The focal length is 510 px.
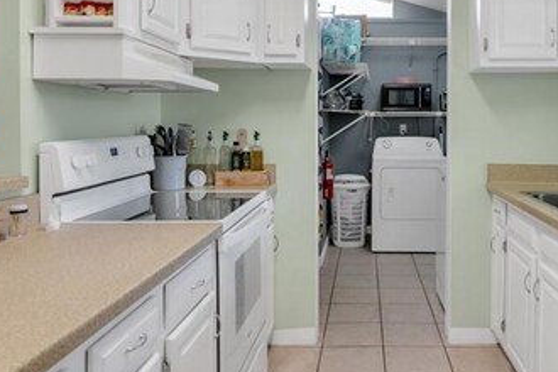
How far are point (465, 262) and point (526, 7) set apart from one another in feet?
4.76

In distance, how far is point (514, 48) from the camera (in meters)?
2.38

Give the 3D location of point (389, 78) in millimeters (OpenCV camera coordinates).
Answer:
(1267, -1220, 5556)

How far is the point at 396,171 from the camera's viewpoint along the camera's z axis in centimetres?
475

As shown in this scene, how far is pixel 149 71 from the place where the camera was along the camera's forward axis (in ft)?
6.06

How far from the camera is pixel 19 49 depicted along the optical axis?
5.63ft

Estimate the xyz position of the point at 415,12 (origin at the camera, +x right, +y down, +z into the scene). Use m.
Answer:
(1.61, -2.05, 5.68)

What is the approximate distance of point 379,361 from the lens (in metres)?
2.69

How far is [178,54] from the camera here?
88.0 inches

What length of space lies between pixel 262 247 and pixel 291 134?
723 millimetres

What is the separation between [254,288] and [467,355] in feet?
4.18

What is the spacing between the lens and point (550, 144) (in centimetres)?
271

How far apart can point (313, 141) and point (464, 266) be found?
1135mm

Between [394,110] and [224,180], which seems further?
[394,110]

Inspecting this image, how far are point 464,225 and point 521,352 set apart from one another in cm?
80

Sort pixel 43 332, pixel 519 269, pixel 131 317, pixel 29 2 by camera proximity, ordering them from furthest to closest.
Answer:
pixel 519 269 > pixel 29 2 > pixel 131 317 > pixel 43 332

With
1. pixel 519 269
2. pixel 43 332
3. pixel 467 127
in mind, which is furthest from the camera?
pixel 467 127

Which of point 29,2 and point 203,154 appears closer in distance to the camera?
point 29,2

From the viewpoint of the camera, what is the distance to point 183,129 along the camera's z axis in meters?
2.85

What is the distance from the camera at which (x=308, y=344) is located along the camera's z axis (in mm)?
2956

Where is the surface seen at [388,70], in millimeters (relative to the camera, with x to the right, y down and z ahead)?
(1250, -1319, 5562)

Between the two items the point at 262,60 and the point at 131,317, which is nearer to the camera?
the point at 131,317

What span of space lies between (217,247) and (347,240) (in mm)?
3448
